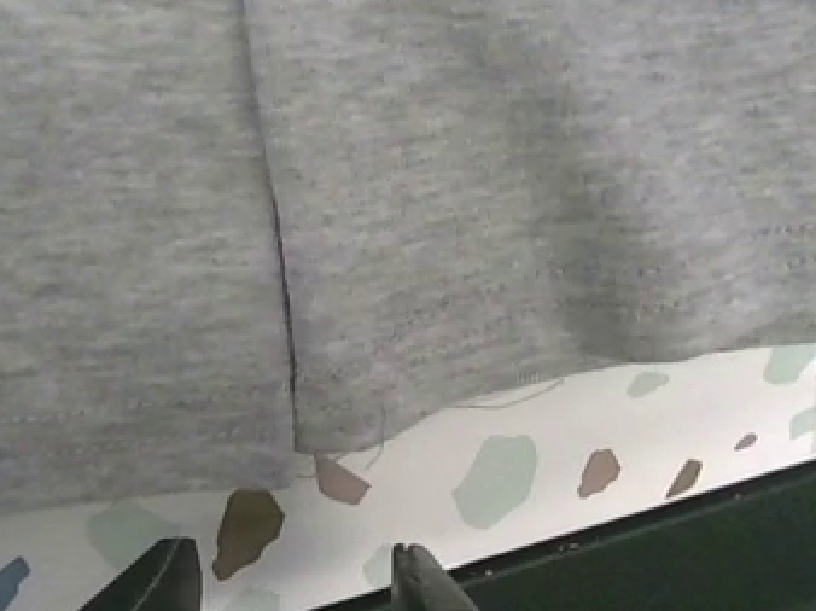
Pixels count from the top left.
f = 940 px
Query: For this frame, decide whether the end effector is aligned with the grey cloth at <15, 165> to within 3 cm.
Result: no
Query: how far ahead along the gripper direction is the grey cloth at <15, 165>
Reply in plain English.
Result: About 4.2 cm.
